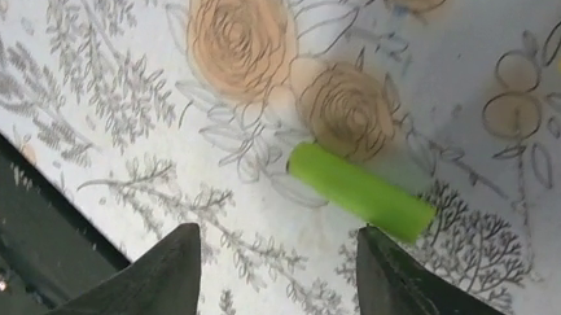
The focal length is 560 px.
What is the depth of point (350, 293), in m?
0.172
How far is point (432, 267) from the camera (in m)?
0.153
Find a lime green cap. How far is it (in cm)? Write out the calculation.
Location: (399, 213)
Edges: (291, 156), (426, 228)
Span in the image = √((426 − 291)² + (228 − 156)²) = 153 px
Real span ≈ 4.1 cm
Depth = focal length × real span / span in the image = 560 × 4.1 / 153 = 15.0 cm
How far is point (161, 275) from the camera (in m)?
0.105
